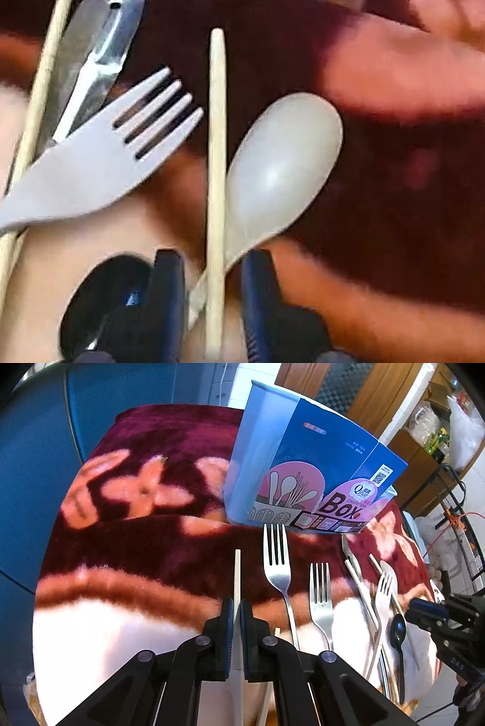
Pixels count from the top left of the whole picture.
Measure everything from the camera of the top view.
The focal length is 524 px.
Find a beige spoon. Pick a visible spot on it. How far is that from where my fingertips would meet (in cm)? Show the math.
Where the fingertips would meet: at (212, 276), depth ≈ 12.9 cm
Beige spoon: at (276, 162), depth ≈ 15.6 cm
Forward = object depth - fingertip depth = 15.6 - 12.9 = 2.7 cm
Right of the fingertips ≈ 1.9 cm
Down from the fingertips ≈ -2.7 cm
Total distance = √(forward² + right² + down²) = √(2.7² + 1.9² + (-2.7)²) = 4.3 cm
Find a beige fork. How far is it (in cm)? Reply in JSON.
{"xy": [80, 172], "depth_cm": 14.6}
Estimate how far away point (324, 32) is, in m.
0.181
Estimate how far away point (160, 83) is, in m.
0.153
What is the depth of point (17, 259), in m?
0.147
